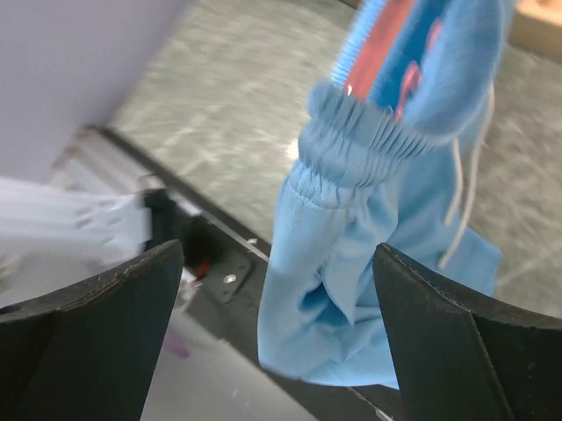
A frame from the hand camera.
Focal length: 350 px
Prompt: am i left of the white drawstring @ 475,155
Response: yes

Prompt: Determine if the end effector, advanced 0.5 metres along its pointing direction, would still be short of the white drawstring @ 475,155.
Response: no

